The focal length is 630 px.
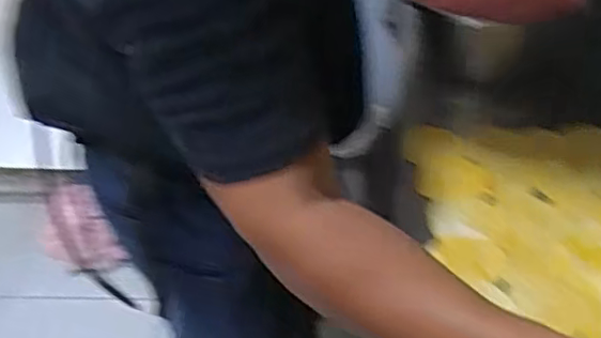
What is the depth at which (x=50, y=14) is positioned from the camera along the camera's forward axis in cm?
63.0

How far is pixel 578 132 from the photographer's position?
758mm

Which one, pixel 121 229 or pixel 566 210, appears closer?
pixel 566 210

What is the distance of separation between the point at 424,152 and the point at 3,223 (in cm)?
136.7

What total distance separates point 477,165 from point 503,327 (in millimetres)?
338

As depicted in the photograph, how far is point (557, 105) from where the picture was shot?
0.892 metres

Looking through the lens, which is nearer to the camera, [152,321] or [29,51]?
[29,51]

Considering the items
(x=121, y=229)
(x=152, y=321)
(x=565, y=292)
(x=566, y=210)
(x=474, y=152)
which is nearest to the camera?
(x=565, y=292)

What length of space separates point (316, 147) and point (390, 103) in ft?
1.924

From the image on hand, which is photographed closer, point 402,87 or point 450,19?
point 450,19

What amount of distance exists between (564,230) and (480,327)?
0.278m

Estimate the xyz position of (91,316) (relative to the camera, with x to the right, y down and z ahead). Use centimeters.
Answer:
(-50.8, 36.9, 167.8)

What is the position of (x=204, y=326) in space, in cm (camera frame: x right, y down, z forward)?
(-12.9, 22.1, 90.9)

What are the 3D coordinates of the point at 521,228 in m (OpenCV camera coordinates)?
(0.236, 0.063, 0.645)

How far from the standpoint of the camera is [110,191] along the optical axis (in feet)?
2.571

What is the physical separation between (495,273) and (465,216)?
0.271ft

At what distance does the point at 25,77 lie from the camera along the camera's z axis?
29.97 inches

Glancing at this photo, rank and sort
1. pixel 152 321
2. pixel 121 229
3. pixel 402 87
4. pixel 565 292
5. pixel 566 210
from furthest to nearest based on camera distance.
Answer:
pixel 152 321 > pixel 402 87 > pixel 121 229 > pixel 566 210 > pixel 565 292

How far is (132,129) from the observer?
0.655 meters

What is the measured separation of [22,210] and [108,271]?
0.944 feet

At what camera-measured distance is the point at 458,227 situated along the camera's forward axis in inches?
25.75

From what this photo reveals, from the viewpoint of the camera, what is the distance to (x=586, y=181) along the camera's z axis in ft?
2.264

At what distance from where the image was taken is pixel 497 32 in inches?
30.82
